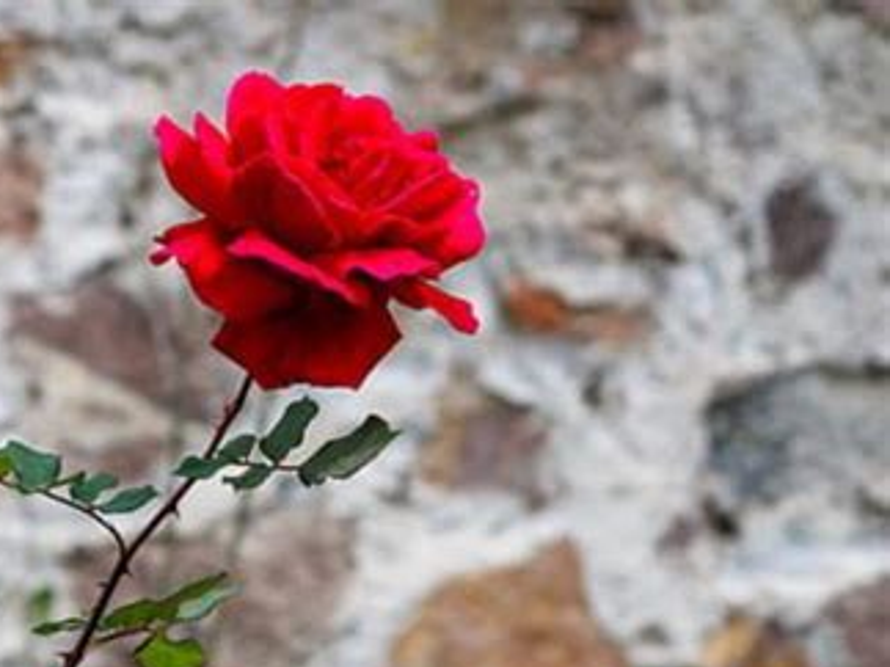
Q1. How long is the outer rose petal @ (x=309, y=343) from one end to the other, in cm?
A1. 5.0 cm

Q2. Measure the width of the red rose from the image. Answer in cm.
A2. 10.4 cm

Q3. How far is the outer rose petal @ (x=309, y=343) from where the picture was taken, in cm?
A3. 103.3 cm

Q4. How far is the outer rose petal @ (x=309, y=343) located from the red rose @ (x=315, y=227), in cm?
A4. 3.4 cm

